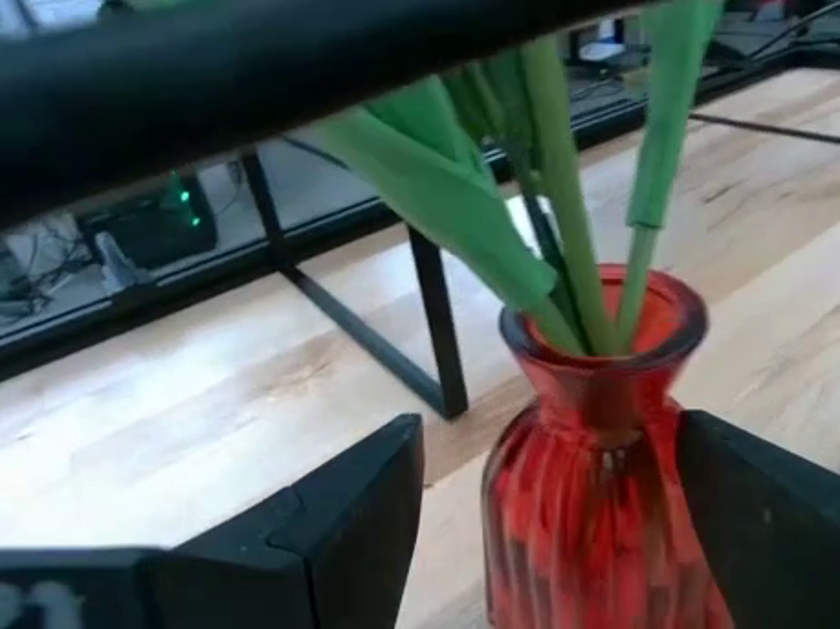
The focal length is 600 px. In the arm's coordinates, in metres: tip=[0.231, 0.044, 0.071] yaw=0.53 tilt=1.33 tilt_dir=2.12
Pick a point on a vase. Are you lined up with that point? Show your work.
Vase: at (593, 496)
Where the gripper would land, going straight down: (555, 439)
Offset right in the image ≈ 0.007 m
Offset up in the image ≈ 0.000 m
Image right, in the arm's axes = (cos(yaw), sin(yaw)) = (cos(0.53), sin(0.53)) = (0.863, 0.506)
Image up, in the arm's axes = (-sin(yaw), cos(yaw)) = (-0.506, 0.863)
Move = offset right · image right + offset up · image up = 0.007 · (0.863, 0.506) + 0.000 · (-0.506, 0.863) = (0.006, 0.004) m
New position = tip + move = (0.231, 0.044) + (0.006, 0.004) = (0.237, 0.048) m
Distance to move = √(0.006² + 0.004²) = 0.007 m
Lined up (within 0.02 m)? 0.007 < 0.02, so yes
